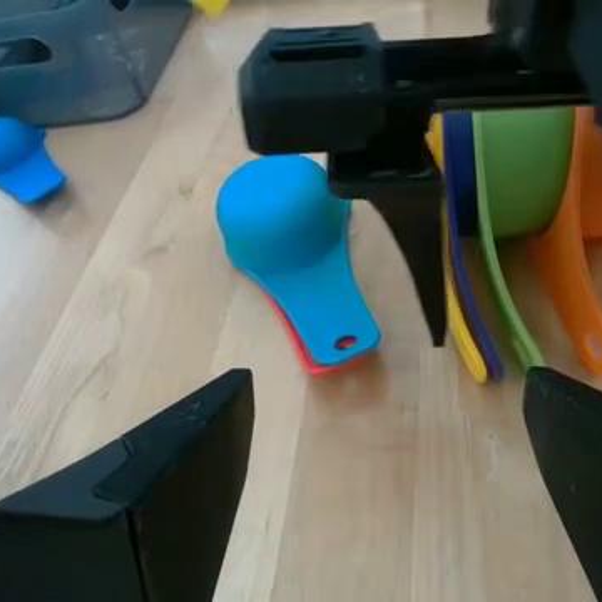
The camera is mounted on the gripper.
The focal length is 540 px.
Which image direction, right or left, takes a centred tool toward the green cup near 524,168?

Right

With only leftward moves allowed in the camera's view, which of the green cup near 524,168 or the red cup near 311,365 should be moved to close the gap between them?

The green cup

